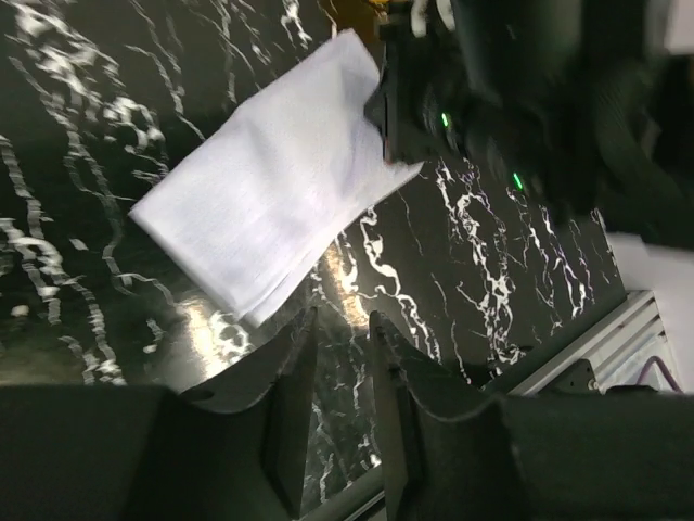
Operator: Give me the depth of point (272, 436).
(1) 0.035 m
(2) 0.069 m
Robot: (2)
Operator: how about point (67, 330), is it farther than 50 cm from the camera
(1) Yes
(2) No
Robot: (2)
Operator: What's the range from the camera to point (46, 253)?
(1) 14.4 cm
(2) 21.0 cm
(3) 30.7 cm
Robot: (3)
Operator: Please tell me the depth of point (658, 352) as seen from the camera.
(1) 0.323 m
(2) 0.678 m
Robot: (2)
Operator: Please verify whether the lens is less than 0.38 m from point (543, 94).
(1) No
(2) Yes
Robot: (2)
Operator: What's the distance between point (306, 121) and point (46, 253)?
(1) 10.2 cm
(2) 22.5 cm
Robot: (2)
